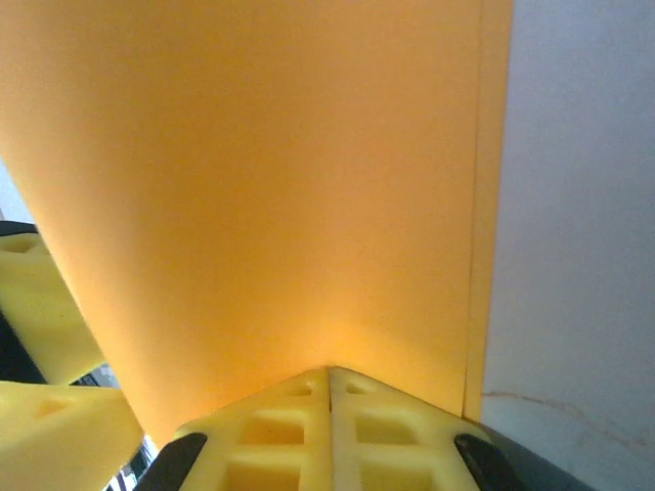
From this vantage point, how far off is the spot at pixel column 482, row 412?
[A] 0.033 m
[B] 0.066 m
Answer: B
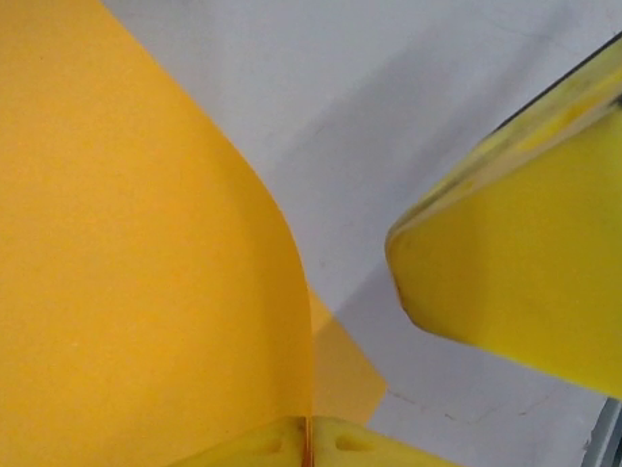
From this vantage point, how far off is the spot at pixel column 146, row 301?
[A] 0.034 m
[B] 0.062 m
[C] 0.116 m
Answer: C
